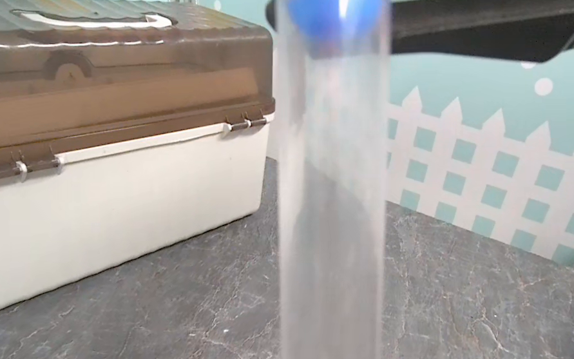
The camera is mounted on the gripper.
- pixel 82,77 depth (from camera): 0.383 m
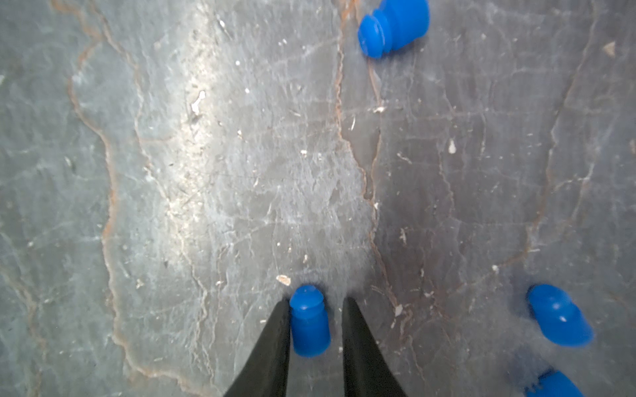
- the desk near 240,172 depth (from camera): 0.089 m
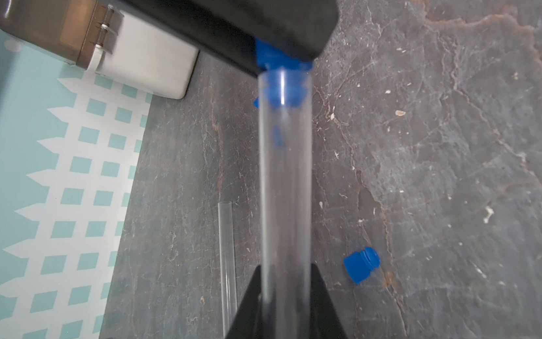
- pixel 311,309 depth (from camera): 0.071 m
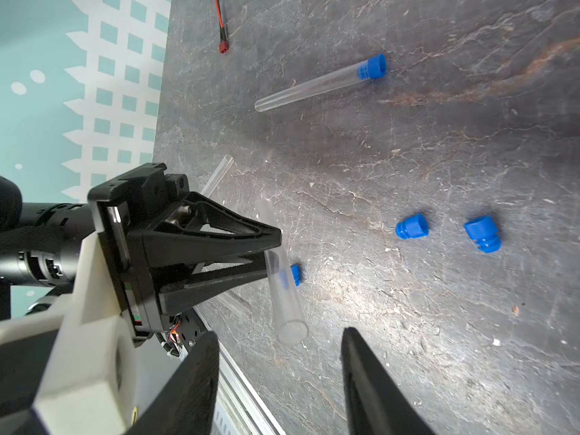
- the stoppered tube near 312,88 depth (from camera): 0.266 m
